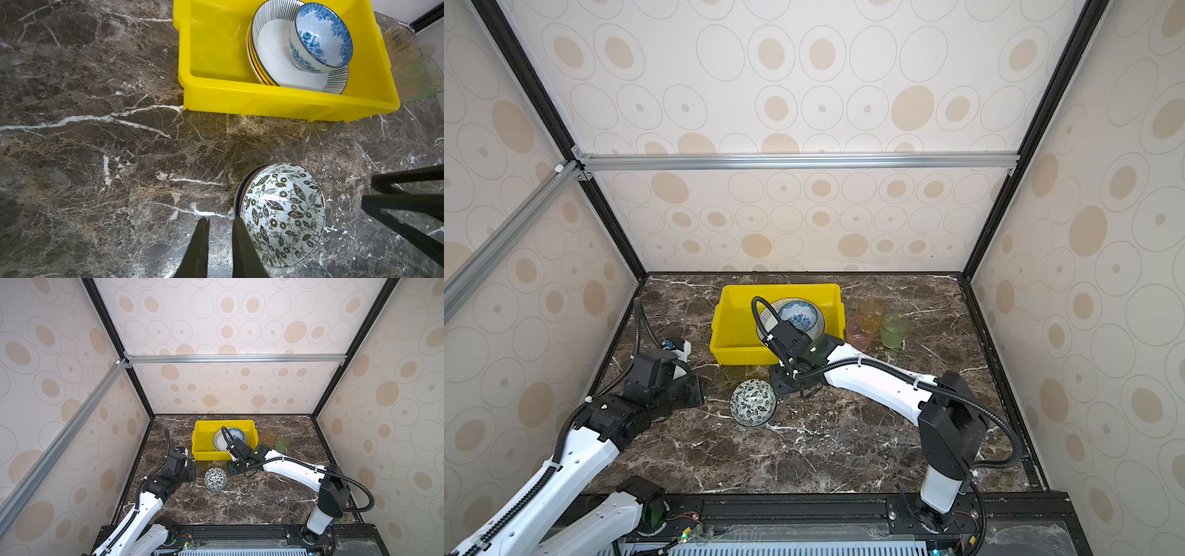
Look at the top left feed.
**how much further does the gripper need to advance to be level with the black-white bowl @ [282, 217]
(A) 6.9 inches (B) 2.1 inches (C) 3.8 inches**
C

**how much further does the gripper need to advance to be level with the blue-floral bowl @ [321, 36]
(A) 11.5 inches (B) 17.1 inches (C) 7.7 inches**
A

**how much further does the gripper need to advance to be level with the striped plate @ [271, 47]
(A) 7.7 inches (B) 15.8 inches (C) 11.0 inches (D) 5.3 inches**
C

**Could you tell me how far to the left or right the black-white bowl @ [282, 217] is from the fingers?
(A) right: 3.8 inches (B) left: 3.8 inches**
A

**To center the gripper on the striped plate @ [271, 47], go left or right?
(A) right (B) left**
A

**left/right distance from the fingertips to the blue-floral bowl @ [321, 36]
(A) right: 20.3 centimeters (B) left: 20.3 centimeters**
A

